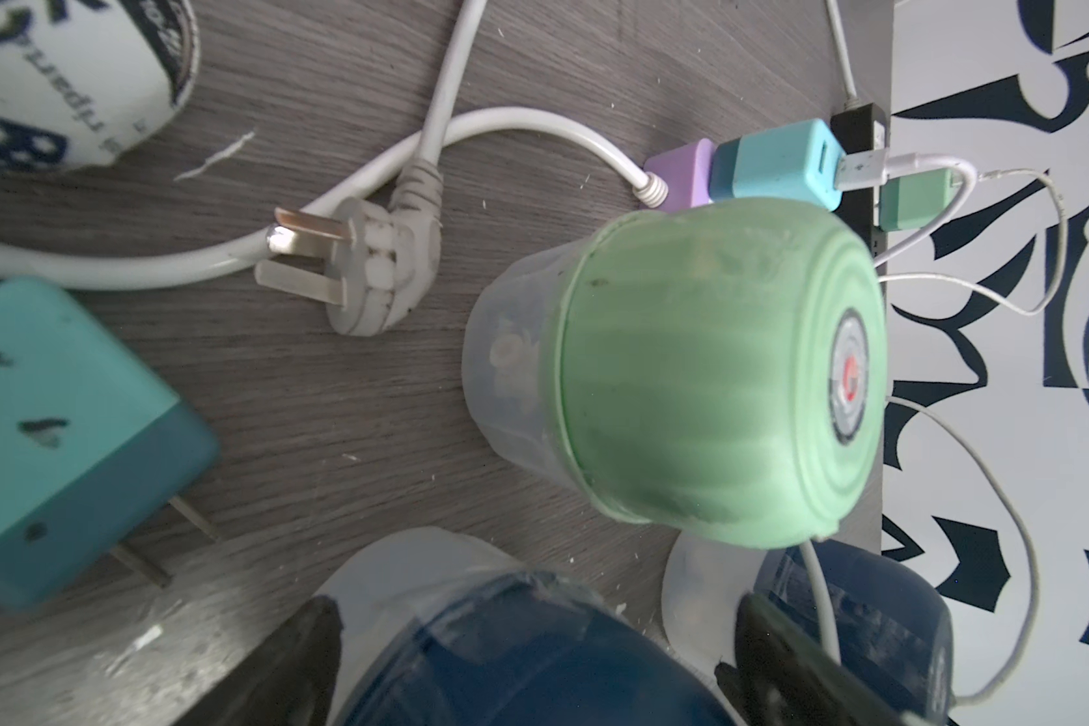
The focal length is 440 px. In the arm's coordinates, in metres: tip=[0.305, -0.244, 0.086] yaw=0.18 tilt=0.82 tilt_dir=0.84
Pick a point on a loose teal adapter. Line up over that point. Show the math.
Loose teal adapter: at (26, 441)
Spot straight below the gripper: (401, 539)
Gap right in the picture: about -0.079 m
Gap up in the picture: about 0.040 m
Picture right, in the arm's axes = (cos(yaw), sin(yaw)) = (cos(0.18), sin(0.18)) = (0.984, 0.179)
Picture up, in the arm's axes = (-sin(yaw), cos(yaw)) = (-0.179, 0.984)
Move = gap right * picture right + gap up * picture up = -0.079 * (0.984, 0.179) + 0.040 * (-0.179, 0.984) = (-0.085, 0.025) m
Target = tip + move = (0.305, -0.244) + (-0.085, 0.025) = (0.220, -0.219) m
Distance to move = sqrt((-0.085)^2 + 0.025^2) = 0.089 m
Lined up before the move (within 0.02 m)? 0.089 >= 0.02, so no
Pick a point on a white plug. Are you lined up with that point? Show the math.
White plug: at (357, 271)
Spot straight below the gripper: (401, 539)
Gap right in the picture: about -0.023 m
Gap up in the picture: about 0.074 m
Picture right, in the arm's axes = (cos(yaw), sin(yaw)) = (cos(0.18), sin(0.18)) = (0.984, 0.179)
Picture up, in the arm's axes = (-sin(yaw), cos(yaw)) = (-0.179, 0.984)
Move = gap right * picture right + gap up * picture up = -0.023 * (0.984, 0.179) + 0.074 * (-0.179, 0.984) = (-0.036, 0.069) m
Target = tip + move = (0.305, -0.244) + (-0.036, 0.069) = (0.269, -0.175) m
Distance to move = sqrt((-0.036)^2 + 0.069^2) = 0.078 m
Lined up (within 0.02 m)? 0.078 >= 0.02, so no
